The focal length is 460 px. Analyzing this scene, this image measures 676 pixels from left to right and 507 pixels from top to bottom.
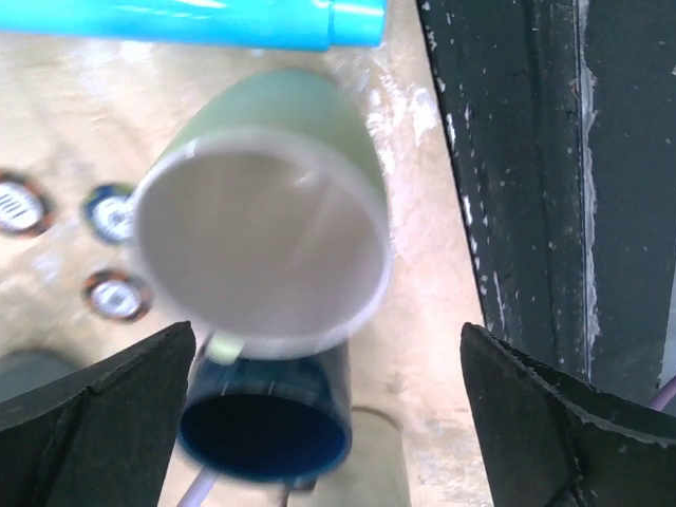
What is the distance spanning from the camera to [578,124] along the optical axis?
0.209 meters

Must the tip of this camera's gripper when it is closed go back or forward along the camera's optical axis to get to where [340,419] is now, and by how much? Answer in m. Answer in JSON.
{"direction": "forward", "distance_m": 0.066}

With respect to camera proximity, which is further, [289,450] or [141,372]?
[289,450]

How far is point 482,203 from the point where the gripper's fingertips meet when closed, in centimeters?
13.1

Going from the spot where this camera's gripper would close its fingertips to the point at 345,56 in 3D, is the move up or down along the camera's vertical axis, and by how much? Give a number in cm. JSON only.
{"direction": "up", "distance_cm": 11.3}

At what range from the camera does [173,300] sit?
137 millimetres

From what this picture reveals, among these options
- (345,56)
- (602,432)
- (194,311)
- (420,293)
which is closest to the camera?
(602,432)

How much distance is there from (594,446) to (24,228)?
0.287 m

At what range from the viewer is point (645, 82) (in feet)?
0.644

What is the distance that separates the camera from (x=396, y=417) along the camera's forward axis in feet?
1.148

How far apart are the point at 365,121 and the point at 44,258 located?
203mm

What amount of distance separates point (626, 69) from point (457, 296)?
0.480ft

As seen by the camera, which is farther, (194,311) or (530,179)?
(530,179)

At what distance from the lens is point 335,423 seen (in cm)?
23.5

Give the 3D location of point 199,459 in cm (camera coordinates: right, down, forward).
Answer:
(-7.3, 10.8, 23.7)

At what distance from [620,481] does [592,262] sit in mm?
223

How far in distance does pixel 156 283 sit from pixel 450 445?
0.317 metres

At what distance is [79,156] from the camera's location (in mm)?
231

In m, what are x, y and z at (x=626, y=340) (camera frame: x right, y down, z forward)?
(0.189, 0.057, 0.288)

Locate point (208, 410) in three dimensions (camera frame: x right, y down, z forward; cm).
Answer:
(-7.1, 8.6, 24.9)

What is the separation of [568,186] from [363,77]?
0.386 feet

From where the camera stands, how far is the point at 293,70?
20.3 centimetres

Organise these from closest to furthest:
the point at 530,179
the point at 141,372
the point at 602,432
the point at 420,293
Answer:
the point at 602,432
the point at 141,372
the point at 530,179
the point at 420,293

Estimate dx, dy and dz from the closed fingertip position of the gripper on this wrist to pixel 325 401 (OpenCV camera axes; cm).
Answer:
(-0.2, 4.3, 6.0)

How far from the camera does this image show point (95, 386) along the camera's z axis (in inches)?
3.57

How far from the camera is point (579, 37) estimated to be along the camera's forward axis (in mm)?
187

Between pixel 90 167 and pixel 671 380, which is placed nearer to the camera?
pixel 90 167
